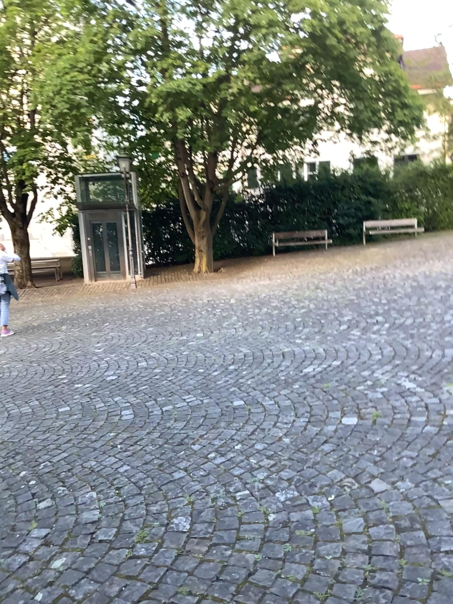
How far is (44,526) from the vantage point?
7.93 feet

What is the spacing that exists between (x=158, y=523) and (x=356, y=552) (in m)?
0.89

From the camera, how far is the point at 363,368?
409 centimetres

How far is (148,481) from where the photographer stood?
2.71 m

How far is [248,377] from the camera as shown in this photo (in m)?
4.20

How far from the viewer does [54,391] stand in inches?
175

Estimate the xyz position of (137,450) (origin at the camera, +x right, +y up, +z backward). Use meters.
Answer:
(-0.55, -0.96, -3.09)

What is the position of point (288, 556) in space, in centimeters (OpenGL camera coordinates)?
(25, -104, -200)

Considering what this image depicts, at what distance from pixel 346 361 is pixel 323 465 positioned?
1.78 metres

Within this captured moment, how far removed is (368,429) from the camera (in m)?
2.99

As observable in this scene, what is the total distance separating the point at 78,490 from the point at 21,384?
235 centimetres

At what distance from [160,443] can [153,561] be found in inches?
43.7

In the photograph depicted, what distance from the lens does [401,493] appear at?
2314 mm

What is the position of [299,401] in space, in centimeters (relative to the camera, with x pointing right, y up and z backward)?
(53, -75, -357)

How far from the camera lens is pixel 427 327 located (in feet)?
16.2

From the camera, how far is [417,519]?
2.13 meters

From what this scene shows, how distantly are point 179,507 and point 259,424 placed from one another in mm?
960
